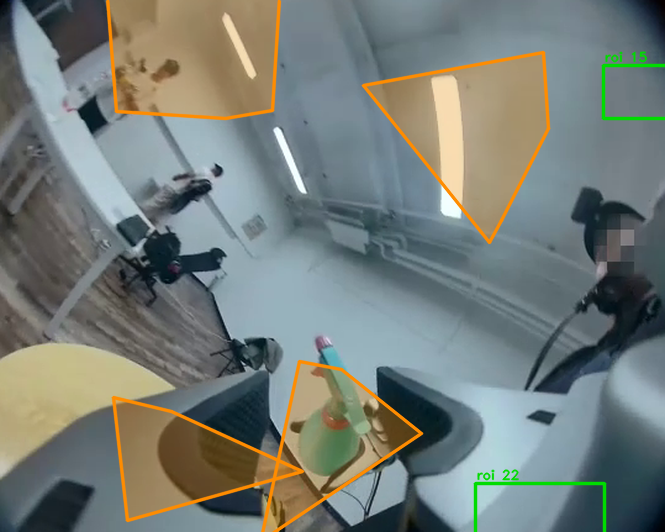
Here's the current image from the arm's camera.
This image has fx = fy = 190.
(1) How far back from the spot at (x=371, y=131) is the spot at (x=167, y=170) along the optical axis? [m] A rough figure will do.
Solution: by 0.5m
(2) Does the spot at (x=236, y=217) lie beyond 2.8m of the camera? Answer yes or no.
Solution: Yes
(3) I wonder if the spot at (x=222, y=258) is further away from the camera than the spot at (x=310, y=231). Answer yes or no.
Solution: No
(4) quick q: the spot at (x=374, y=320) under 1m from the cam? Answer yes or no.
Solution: No
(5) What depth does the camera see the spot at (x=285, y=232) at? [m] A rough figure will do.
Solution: 5.9m, roughly.
